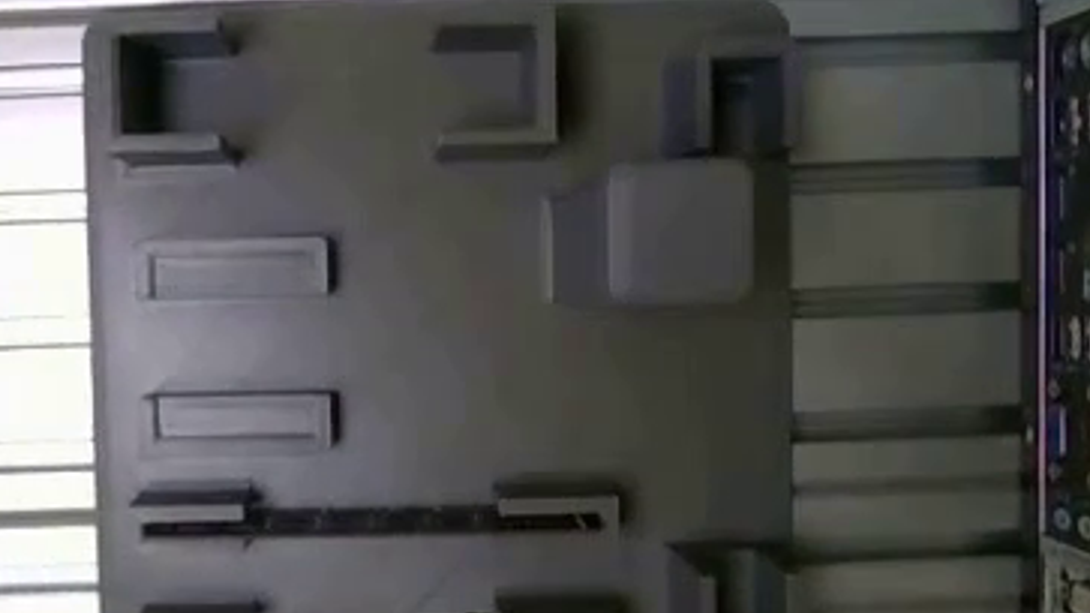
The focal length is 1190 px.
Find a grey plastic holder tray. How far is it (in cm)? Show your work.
Position in the image: (439, 265)
Opposite edges: (99, 342), (789, 330)
Apparent size = √((789 − 99)² + (342 − 330)²) = 690 px
Physical size ≈ 21.4 cm
Depth = focal length × physical size ÷ apparent size = 1190 × 21.4 ÷ 690 = 36.9 cm
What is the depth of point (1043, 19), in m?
0.355
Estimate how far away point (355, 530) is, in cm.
36.8
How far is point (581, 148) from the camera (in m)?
0.365
